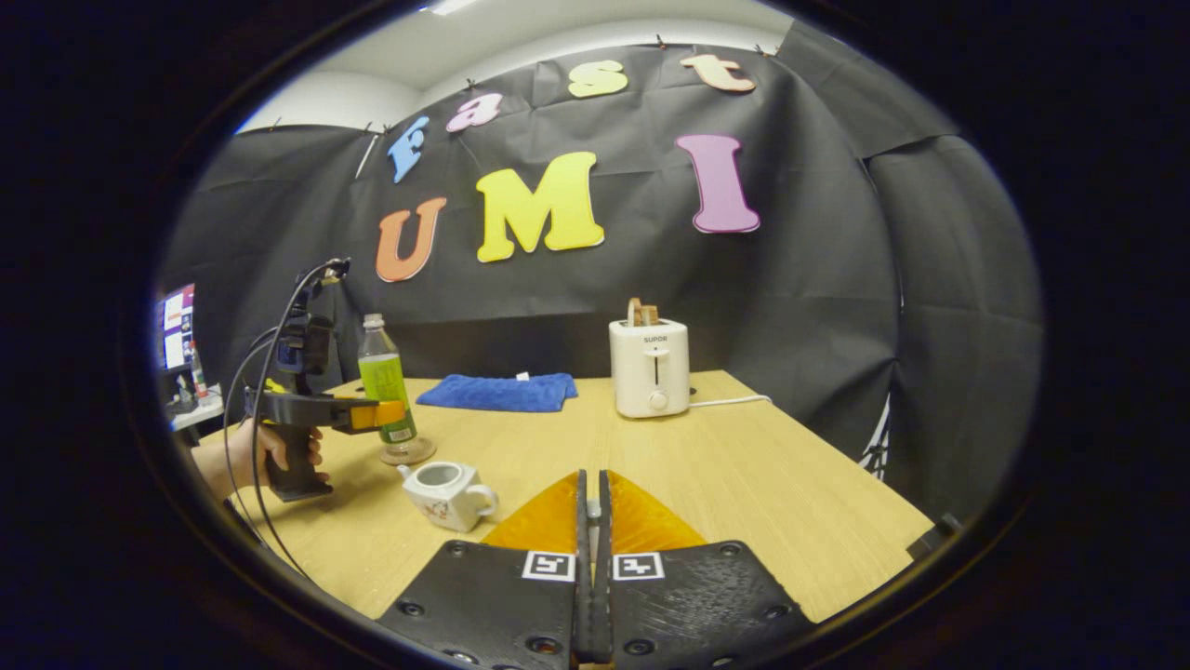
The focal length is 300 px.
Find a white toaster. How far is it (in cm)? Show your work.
Pixel: (650, 367)
Endpoints: (612, 370), (688, 366)
Span in pixels = √((688 - 612)² + (370 - 366)²) = 76 px
Physical span ≈ 12.4 cm
Distance from the camera = focal length · physical span / span in pixels = 300 · 12.4 / 76 = 48.9 cm
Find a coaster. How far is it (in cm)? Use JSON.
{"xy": [409, 453], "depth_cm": 33.2}
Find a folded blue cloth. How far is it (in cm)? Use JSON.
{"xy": [497, 391], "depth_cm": 62.1}
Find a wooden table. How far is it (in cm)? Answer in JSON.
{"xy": [745, 484], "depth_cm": 24.9}
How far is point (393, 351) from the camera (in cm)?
31.2
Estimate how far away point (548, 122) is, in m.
0.65
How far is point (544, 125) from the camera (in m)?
0.66
